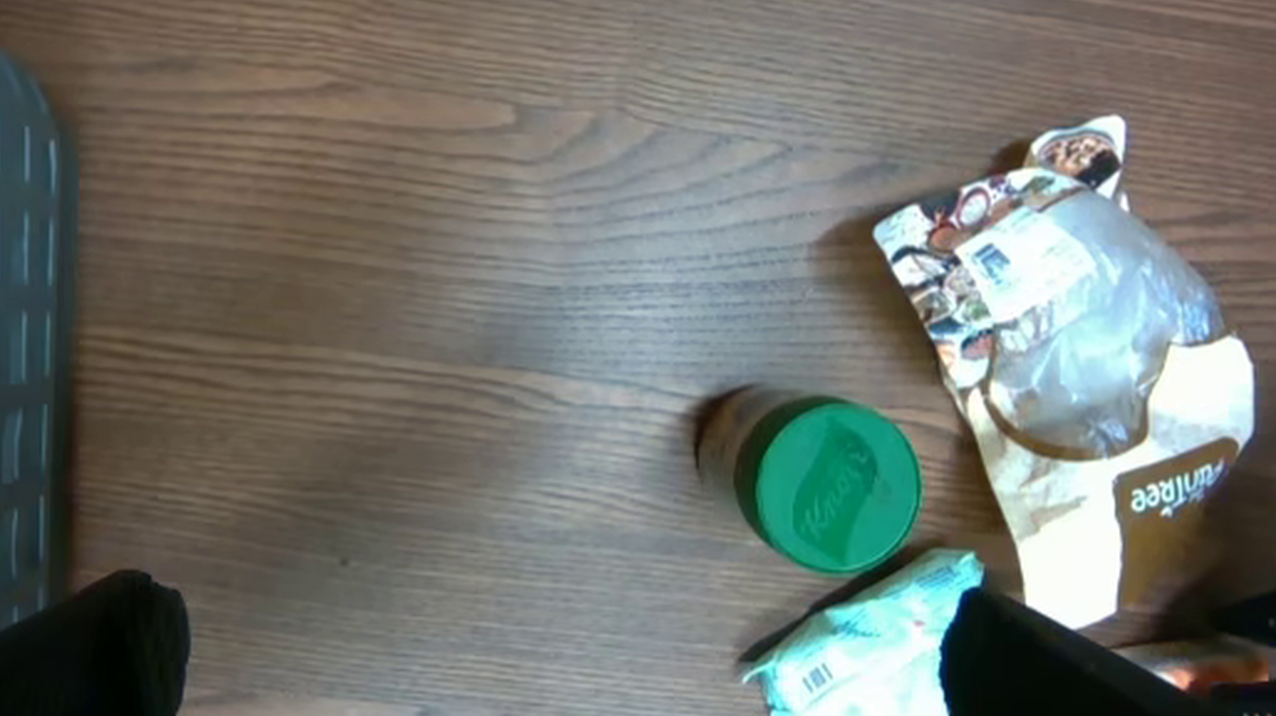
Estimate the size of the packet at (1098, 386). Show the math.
Real size ≈ 19.1 cm
Edge pixels: (1009, 171), (1173, 564)
Size in the image = √((1173 − 1009)² + (564 − 171)²) = 426 px
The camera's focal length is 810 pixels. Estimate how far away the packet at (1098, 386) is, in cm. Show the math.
Depth = focal length × real size ÷ size in the image = 810 × 19.1 ÷ 426 = 36.3 cm
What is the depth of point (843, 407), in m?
0.302
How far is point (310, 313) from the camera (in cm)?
36.6
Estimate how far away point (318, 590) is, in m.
0.369
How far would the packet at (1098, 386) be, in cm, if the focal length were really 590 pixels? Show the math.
Depth = focal length × real size ÷ size in the image = 590 × 19.1 ÷ 426 = 26.5 cm
